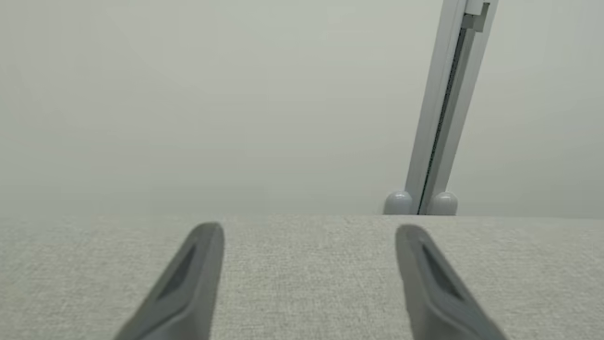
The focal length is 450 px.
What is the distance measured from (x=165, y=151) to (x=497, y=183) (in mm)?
464

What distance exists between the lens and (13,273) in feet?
0.83

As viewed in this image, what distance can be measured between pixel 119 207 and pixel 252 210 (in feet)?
0.58

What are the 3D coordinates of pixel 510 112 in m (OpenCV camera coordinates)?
(0.282, -0.077, 0.600)

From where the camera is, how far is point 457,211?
0.66m

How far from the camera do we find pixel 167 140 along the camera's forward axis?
0.58 meters

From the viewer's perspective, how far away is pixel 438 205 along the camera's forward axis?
649 mm

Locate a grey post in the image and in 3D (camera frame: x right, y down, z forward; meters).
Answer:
[456, 54], at (0.199, -0.145, 0.577)

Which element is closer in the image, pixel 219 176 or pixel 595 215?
pixel 219 176

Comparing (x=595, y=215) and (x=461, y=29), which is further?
(x=595, y=215)

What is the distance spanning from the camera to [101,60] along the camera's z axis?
21.19 inches

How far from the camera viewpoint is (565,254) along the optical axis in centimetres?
29.9

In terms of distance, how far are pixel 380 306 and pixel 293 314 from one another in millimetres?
47

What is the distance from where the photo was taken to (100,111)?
1.845 ft

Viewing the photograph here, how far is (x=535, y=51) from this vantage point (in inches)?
22.32

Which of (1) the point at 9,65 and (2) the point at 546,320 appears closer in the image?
(2) the point at 546,320

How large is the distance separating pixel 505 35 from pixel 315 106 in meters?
0.25

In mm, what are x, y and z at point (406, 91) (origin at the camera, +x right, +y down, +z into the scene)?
(136, -98, 579)
